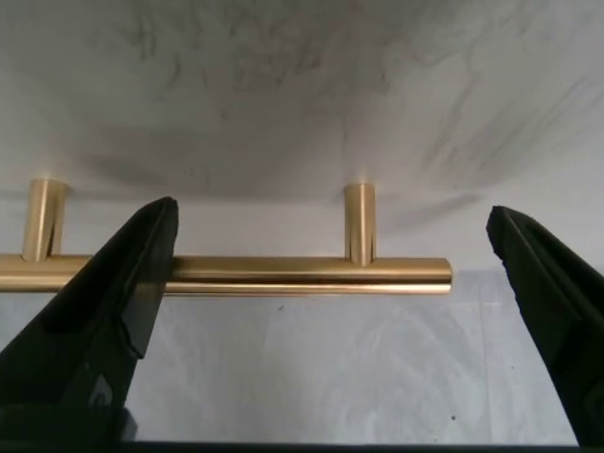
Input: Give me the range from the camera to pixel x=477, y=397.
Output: I'd say 20.8 inches.
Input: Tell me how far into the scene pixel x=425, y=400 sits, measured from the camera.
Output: Pixel x=425, y=400 sits about 20.5 inches away.
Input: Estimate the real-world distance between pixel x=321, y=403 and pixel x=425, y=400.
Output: Best guess: 5.3 inches.
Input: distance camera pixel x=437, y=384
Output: Roughly 20.8 inches.
